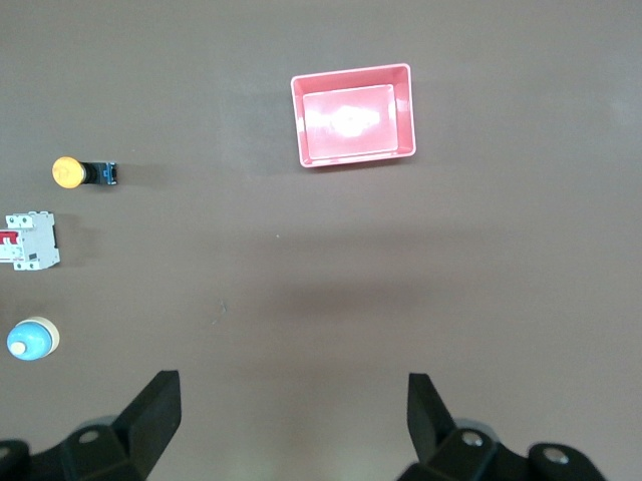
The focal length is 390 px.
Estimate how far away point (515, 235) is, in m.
0.57
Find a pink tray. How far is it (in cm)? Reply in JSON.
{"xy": [353, 114], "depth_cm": 53.8}
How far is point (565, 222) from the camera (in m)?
0.56
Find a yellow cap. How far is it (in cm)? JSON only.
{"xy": [67, 170], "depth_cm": 47.2}
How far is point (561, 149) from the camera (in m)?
0.55
